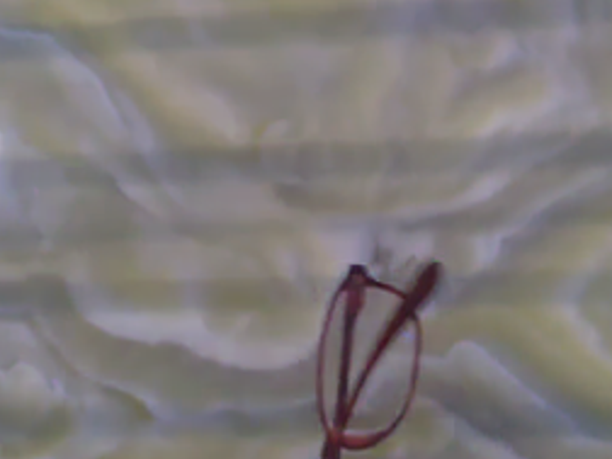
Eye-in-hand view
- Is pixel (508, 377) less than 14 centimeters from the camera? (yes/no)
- no
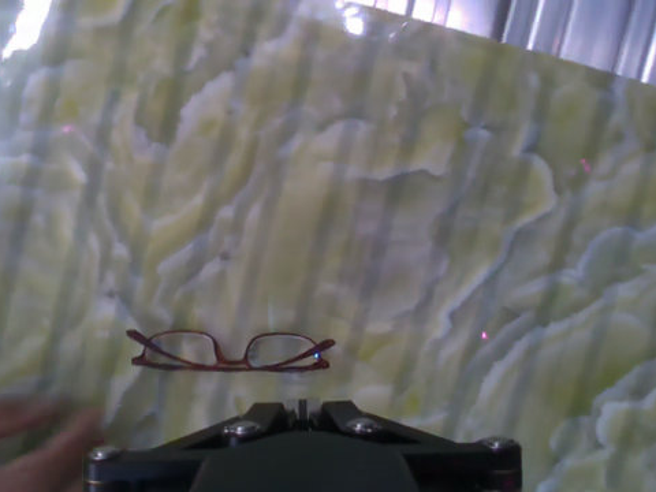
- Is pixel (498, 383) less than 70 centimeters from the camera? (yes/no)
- yes
